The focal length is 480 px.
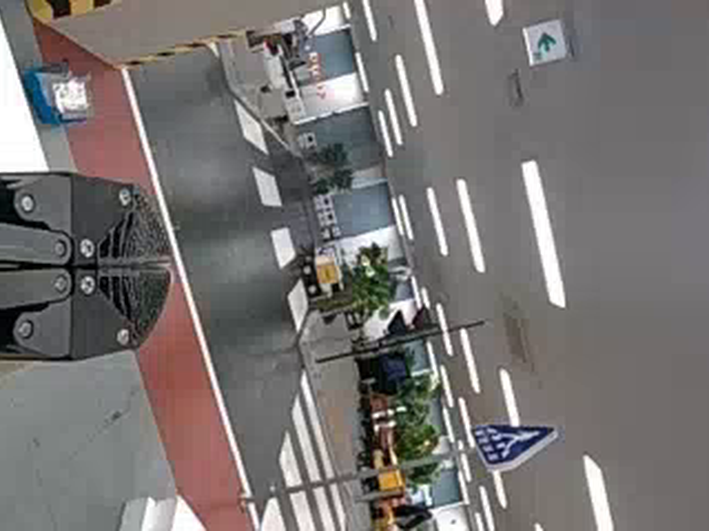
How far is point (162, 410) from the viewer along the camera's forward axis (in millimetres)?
2405

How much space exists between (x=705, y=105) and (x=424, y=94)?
578.8cm

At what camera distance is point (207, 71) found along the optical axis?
533.9 cm

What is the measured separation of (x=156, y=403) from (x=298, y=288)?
18.510 feet

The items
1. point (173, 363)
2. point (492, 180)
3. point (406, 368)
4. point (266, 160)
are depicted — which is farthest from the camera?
point (406, 368)

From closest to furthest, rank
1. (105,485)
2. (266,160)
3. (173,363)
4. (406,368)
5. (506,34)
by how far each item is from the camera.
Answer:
(105,485), (173,363), (506,34), (266,160), (406,368)

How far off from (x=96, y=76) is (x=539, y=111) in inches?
120.06

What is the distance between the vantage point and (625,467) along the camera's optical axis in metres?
3.85

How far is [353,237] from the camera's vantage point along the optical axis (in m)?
11.81

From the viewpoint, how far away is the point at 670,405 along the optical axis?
9.852 ft

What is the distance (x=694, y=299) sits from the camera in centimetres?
252.9

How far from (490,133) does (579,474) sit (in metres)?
3.56

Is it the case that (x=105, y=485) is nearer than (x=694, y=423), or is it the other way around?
(x=105, y=485)

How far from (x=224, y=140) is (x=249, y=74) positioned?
2148 millimetres

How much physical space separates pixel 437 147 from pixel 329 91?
4.75m

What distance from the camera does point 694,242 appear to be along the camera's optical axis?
2.41m

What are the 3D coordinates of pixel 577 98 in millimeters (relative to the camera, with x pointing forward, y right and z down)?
(3127, 1422, -1073)

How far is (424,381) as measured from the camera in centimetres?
1282.1

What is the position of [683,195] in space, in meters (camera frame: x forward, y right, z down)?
(2.402, 1.602, -0.341)

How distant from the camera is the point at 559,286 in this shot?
4187 millimetres

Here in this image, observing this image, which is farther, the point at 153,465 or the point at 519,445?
the point at 519,445

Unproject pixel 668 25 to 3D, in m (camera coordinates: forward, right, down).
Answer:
(2.202, 1.404, -1.081)

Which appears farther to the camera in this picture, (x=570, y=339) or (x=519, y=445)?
(x=570, y=339)
